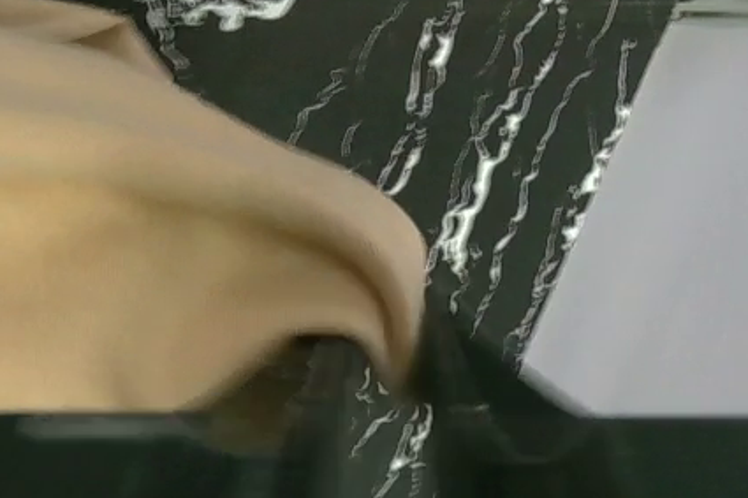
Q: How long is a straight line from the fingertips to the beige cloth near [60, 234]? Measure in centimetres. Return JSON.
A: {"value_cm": 6.9}
